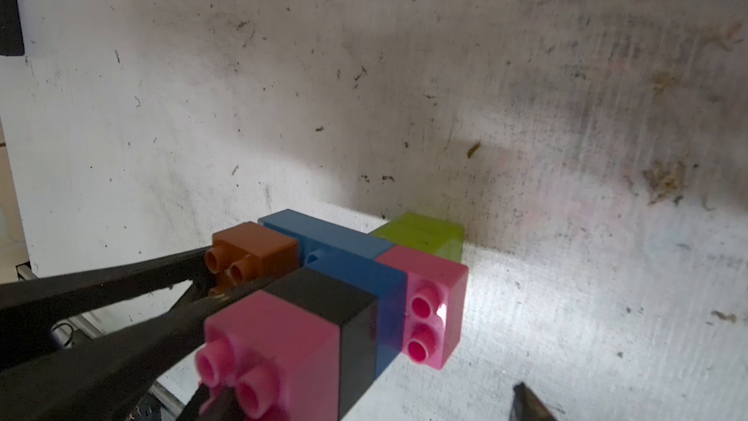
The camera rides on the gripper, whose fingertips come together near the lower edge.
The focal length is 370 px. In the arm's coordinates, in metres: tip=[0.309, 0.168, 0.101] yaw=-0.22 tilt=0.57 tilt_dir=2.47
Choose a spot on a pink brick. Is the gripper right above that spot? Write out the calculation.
Pink brick: pixel (280, 370)
Going straight down, the gripper lands at: (443, 327)
Error right in the picture ≈ -0.021 m
Error up in the picture ≈ 0.012 m (measured in the arm's xy plane; from this camera angle, the point appears below the landing spot)
Picture right, in the arm's axes = (cos(yaw), sin(yaw)) = (cos(-0.22), sin(-0.22)) = (0.976, -0.218)
Picture up, in the arm's axes = (-sin(yaw), cos(yaw)) = (0.218, 0.976)
Move = error right × picture right + error up × picture up = -0.021 × (0.976, -0.218) + 0.012 × (0.218, 0.976) = (-0.018, 0.016) m
Target = tip + move = (0.309, 0.168) + (-0.018, 0.016) = (0.291, 0.184) m
Length of the move = √((-0.018)² + 0.016²) = 0.024 m
Lined up (within 0.02 m)? 0.024 ≥ 0.02, so no
